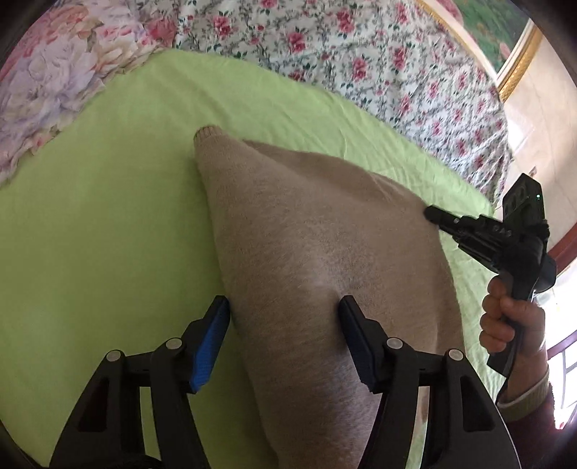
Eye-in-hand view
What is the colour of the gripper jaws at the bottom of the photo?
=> Mainly black
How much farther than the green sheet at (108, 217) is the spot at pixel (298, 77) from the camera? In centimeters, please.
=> 22.5
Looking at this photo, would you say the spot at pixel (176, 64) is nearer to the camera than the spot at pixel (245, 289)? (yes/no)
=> No.
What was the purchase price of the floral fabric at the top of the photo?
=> The purchase price of the floral fabric cannot be determined from the photo.
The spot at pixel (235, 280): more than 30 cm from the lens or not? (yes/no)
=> No.
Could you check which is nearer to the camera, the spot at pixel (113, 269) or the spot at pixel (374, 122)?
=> spot at pixel (113, 269)
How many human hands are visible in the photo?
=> One hand
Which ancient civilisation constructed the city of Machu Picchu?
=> The Inca civilisation
